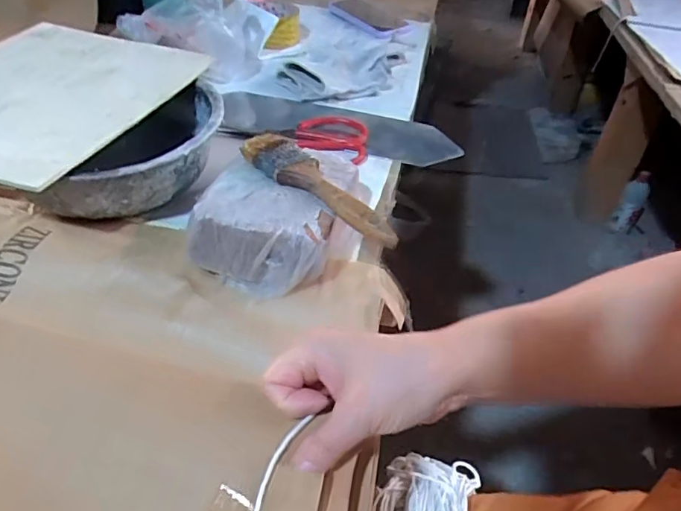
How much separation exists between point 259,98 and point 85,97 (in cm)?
27.1

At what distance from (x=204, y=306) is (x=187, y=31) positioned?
0.486 meters

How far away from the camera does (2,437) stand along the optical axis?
0.292 metres

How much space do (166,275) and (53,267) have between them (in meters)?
0.093

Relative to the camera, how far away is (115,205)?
464 mm

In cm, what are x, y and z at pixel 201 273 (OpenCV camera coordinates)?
(-11.8, 1.5, 44.2)

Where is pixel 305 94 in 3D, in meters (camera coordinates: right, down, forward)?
(-0.048, -0.220, 0.707)

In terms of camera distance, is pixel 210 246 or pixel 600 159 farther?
pixel 600 159

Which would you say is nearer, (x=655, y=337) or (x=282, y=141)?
(x=655, y=337)

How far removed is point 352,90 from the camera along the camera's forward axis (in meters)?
0.721

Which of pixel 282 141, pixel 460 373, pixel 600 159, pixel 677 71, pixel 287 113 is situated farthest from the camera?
pixel 600 159

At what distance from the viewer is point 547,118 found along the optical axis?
213.5cm

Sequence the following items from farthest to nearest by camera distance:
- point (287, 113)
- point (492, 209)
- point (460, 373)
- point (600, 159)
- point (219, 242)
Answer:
1. point (492, 209)
2. point (600, 159)
3. point (287, 113)
4. point (219, 242)
5. point (460, 373)

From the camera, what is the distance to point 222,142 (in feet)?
2.091

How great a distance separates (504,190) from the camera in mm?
1815

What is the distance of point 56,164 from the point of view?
42.5cm

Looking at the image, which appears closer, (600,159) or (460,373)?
(460,373)

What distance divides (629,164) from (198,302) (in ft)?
4.457

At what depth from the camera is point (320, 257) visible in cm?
41.5

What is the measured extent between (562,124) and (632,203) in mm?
650

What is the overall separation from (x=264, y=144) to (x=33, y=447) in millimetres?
292

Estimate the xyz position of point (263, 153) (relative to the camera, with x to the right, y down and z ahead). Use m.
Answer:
(-0.069, -0.091, 0.461)

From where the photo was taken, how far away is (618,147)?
1378 mm
